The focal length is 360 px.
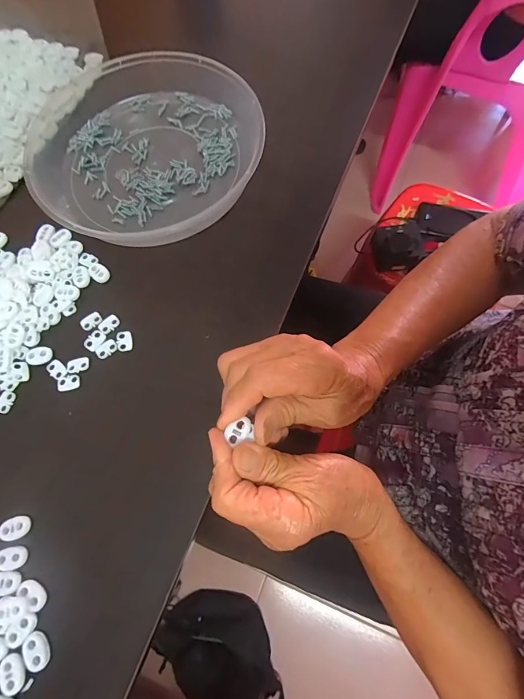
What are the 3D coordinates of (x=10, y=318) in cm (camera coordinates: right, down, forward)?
(-22.4, -2.8, 32.1)

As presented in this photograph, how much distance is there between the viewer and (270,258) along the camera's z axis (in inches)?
14.98

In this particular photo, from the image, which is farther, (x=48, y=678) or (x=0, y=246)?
(x=0, y=246)

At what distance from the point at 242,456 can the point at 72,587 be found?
179mm

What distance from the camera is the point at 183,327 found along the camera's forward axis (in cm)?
34.5

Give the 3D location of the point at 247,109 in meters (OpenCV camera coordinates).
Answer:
(-0.016, -0.254, 0.381)

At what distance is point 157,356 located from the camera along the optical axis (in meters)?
0.330

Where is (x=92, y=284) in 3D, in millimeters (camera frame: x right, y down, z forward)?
(-161, -62, 344)

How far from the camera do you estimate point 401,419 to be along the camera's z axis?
34.6 centimetres

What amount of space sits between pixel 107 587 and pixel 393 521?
0.722 feet

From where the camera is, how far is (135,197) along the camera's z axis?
14.70 inches

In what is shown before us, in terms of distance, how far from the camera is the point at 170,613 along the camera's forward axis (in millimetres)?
863

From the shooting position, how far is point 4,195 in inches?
15.17

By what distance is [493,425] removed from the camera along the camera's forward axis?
0.248 meters

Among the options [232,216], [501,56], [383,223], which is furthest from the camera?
[501,56]

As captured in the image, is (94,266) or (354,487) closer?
(354,487)

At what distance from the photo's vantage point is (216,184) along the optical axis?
37.7cm

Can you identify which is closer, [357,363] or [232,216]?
[357,363]

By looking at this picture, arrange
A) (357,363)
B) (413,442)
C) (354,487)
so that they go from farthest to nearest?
(413,442) > (357,363) > (354,487)

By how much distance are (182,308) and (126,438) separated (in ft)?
0.426

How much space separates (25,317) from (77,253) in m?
0.079

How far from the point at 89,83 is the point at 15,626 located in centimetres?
54.7

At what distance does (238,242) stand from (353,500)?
262 mm
